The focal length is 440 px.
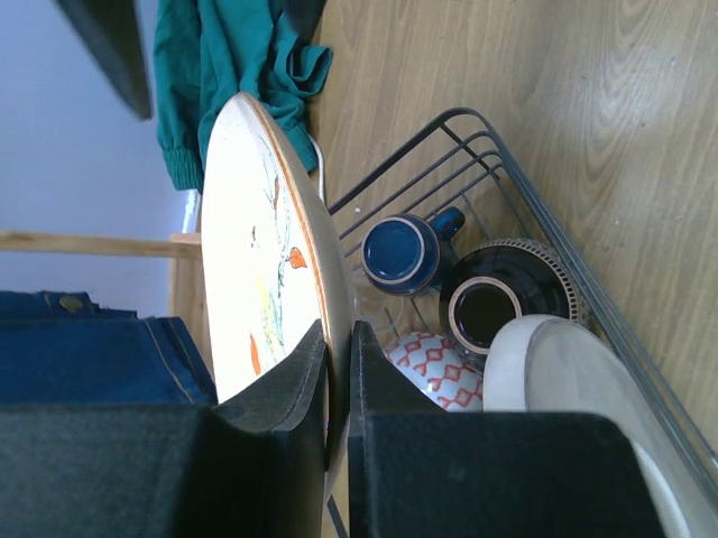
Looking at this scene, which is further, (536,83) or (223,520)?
(536,83)

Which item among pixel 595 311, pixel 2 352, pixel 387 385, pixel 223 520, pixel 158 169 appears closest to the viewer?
pixel 223 520

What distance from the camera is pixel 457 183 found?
0.41 metres

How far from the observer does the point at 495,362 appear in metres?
0.20

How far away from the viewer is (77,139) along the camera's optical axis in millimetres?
540

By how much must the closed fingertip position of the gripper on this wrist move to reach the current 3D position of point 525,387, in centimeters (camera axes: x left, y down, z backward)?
(-7.8, 3.1, -4.2)

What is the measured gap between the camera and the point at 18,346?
346mm

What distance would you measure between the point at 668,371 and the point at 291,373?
1.046 feet

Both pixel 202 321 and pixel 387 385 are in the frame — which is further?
pixel 202 321

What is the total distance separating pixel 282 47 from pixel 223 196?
0.33 m

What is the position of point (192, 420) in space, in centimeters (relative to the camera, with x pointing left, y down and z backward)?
(1.3, 1.1, -3.3)

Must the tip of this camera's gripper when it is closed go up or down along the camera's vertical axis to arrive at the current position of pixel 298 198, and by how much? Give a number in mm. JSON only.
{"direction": "up", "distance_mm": 41}

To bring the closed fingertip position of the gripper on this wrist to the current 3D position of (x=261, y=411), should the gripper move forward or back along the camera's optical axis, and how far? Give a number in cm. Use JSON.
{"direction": "back", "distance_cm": 7.5}

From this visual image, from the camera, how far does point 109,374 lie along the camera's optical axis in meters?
0.36

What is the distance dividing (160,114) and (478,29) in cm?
34.8

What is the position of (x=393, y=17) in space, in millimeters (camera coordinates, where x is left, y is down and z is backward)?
(-32, -263, -445)

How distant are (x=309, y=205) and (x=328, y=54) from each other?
0.42 metres

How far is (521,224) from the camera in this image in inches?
14.39

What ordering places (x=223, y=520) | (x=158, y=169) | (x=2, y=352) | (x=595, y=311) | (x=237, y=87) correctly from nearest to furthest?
(x=223, y=520), (x=595, y=311), (x=2, y=352), (x=237, y=87), (x=158, y=169)

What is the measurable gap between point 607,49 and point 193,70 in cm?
42.4

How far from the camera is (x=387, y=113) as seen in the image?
1.476 ft

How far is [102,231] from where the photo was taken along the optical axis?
1.909 ft

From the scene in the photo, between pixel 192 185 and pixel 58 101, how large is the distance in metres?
0.19

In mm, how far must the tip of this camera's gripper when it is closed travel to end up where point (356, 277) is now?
323

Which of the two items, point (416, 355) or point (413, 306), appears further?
point (413, 306)

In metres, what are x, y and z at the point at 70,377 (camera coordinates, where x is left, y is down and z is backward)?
(0.228, 0.080, -0.340)

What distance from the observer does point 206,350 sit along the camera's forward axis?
2.047ft
